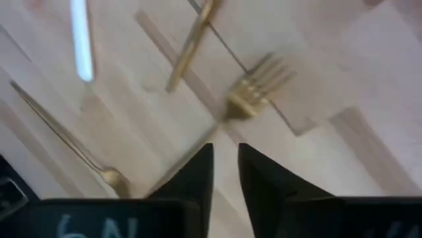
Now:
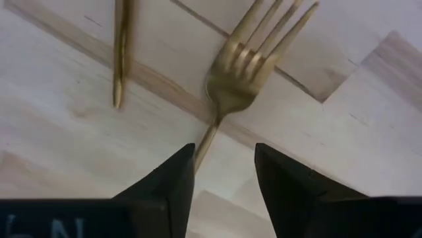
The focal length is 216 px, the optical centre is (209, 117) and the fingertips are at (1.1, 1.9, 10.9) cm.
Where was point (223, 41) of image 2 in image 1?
[243, 73]
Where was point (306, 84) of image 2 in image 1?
[289, 120]
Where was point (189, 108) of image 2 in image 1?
[210, 108]
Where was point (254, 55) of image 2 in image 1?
[259, 88]
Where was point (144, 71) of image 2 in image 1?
[192, 76]
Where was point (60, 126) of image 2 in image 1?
[131, 91]
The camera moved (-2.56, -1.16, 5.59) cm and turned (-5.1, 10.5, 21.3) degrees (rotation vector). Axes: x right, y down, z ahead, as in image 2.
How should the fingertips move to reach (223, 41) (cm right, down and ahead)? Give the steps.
In image 1: (243, 73)
Lens distortion: small
Corrected for the turn = (243, 73) rotated by (5.1, -10.5, -21.3) degrees = (182, 51)
Disparity in x = 182 - 223 = -41 px
Pixels from centre = 182 - 209 = -27 px
Depth = (focal length * move right - pixels from centre * move ahead) / disparity = (216 * (-2.56) - (-27) * 5.59) / (-41) = (-552.96 - (-150.93)) / (-41) = -402.03 / (-41) = 9.8 cm
Right of the camera = (x - centre x) * depth / focal length = (223 - 209) * 9.8 / 216 = 0.6 cm
Down from the camera = (y - centre y) * depth / focal length = (41 - 117) * 9.8 / 216 = -3.4 cm
From the fingertips = (right, down, depth) - fingertips = (0.6, -3.4, 9.8) - (1.1, 1.9, 10.9) = (-0.5, -5.3, -1.1) cm
If I closed now, would that point be between the fingertips? no
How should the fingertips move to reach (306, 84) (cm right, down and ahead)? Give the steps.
In image 1: (289, 120)
Lens distortion: small
Corrected for the turn = (289, 120) rotated by (5.1, -10.5, -21.3) degrees = (240, 80)
Disparity in x = 240 - 306 = -66 px
Pixels from centre = 240 - 209 = 31 px
Depth = (focal length * move right - pixels from centre * move ahead) / disparity = (216 * (-2.56) - 31 * 5.59) / (-66) = (-552.96 - 173.29) / (-66) = -726.25 / (-66) = 11.0 cm
Right of the camera = (x - centre x) * depth / focal length = (306 - 209) * 11.0 / 216 = 4.9 cm
Down from the camera = (y - centre y) * depth / focal length = (84 - 117) * 11.0 / 216 = -1.7 cm
From the fingertips = (right, down, depth) - fingertips = (4.9, -1.7, 11.0) - (1.1, 1.9, 10.9) = (3.8, -3.6, 0.1) cm
If I closed now, would that point be between the fingertips? no
